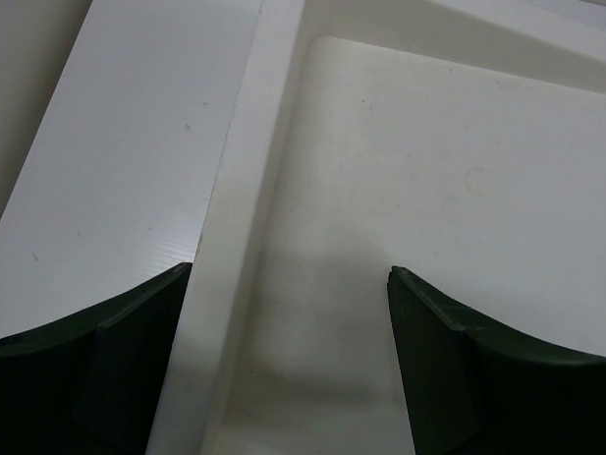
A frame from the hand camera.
The top bin @ (443,189) sits 15.5 centimetres from the camera.
Looking through the camera, the spot at pixel (147,43) is about 43.4 centimetres away.
The spot at pixel (541,248) sits 15.2 centimetres from the camera.
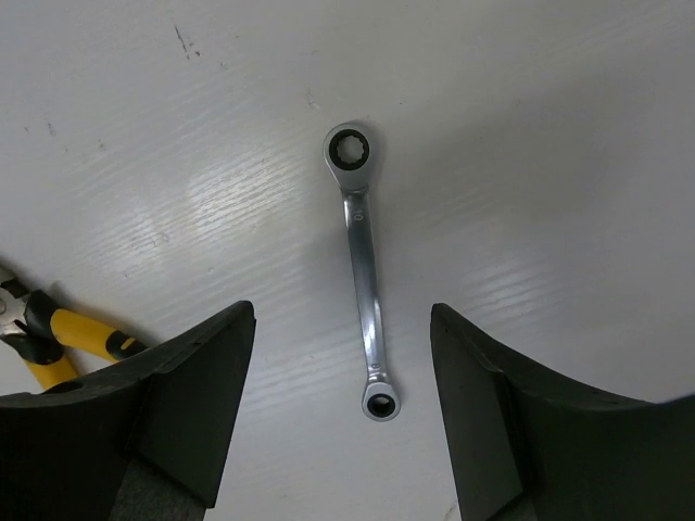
The silver wrench @ (364,286) sits 18.9 centimetres from the camera.
Looking through the camera, the spot at pixel (153,49) is about 16.9 centimetres away.
The spot at pixel (25,270) sits 19.9 centimetres from the camera.
